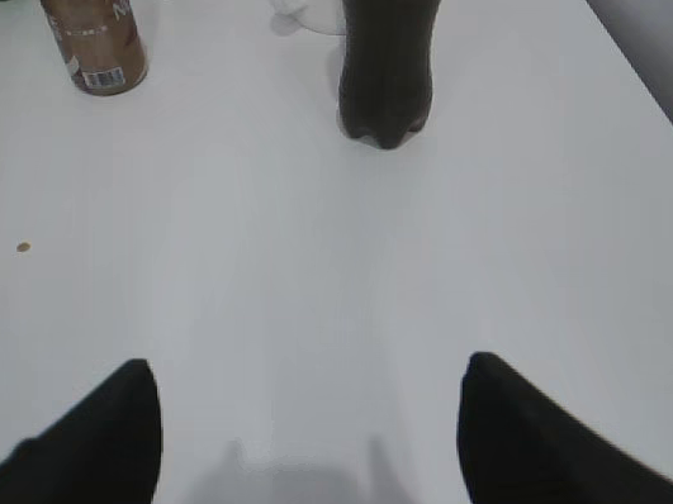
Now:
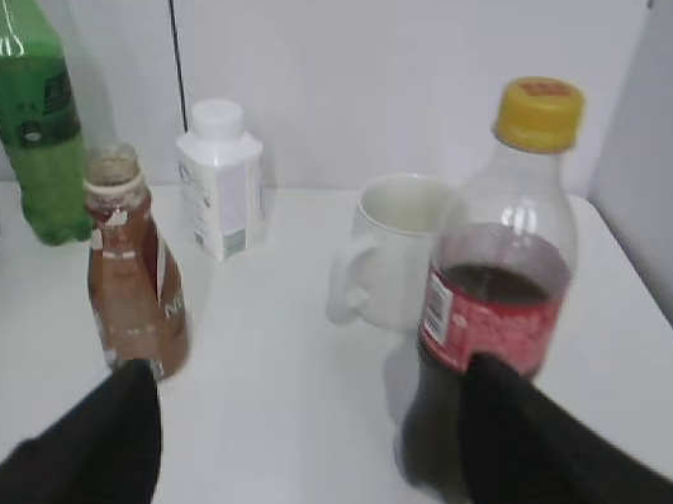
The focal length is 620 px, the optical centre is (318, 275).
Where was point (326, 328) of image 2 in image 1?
[271, 39]
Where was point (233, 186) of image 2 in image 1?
out of view
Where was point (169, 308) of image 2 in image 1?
[117, 8]
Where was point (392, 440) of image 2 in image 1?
[335, 111]
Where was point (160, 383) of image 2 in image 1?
[123, 92]
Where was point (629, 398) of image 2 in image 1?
[544, 60]
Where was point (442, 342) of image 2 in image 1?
out of view
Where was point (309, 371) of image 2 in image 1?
[258, 72]
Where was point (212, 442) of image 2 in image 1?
[177, 129]
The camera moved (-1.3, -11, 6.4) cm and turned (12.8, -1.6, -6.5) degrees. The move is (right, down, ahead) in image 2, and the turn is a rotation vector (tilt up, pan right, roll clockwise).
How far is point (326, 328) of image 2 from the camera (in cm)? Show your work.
In image 1: (271, 39)
Lens distortion: small
Corrected for the turn = (271, 39) rotated by (-12.8, 1.6, 6.5) degrees = (308, 185)
Parallax in y = 185 - 328 = -143 px
Pixels from centre = 185 - 275 = -90 px
Depth = (focal length * move down - pixels from centre * move ahead) / parallax = (620 * (-11) - (-90) * 6.4) / (-143) = (-6820 - (-576)) / (-143) = -6244 / (-143) = 43.7 cm
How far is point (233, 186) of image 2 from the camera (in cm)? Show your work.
In image 1: out of view, so can't triangulate
Estimated depth: about 48.0 cm
